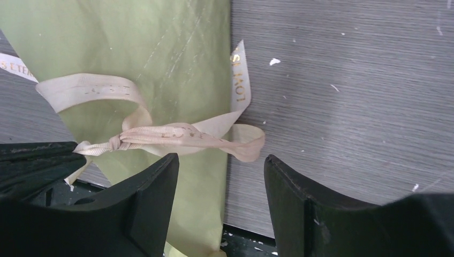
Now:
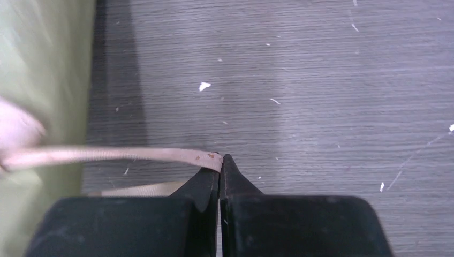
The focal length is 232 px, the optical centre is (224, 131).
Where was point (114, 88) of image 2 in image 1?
hidden
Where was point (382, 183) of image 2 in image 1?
[416, 184]
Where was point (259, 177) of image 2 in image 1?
[302, 150]
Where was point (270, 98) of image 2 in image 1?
[331, 84]
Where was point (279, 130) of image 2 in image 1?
[330, 114]
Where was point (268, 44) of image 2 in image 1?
[343, 33]
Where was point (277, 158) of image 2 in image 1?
[322, 138]
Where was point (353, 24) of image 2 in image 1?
[438, 27]
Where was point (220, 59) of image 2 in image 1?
[294, 40]
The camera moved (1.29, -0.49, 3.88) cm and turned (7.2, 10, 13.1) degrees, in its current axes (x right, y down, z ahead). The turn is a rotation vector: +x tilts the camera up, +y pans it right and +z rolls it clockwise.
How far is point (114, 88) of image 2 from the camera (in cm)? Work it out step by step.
In image 1: hidden, so can't triangulate
Estimated depth ≈ 21.1 cm
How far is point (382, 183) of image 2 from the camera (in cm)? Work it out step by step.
In image 1: (416, 184)
Lens distortion: small
With the camera's turn undone = (416, 184) rotated by (-7.2, -10, -13.1) degrees = (369, 170)
Disparity in x = 369 - 382 = -13 px
Pixels from centre = 369 - 224 = 145 px
Depth = (focal length × move right - pixels from centre × move ahead) / disparity = (232 × 1.29 - 145 × 3.88) / (-13) = (299.28 - 562.6) / (-13) = -263.32 / (-13) = 20.3 cm
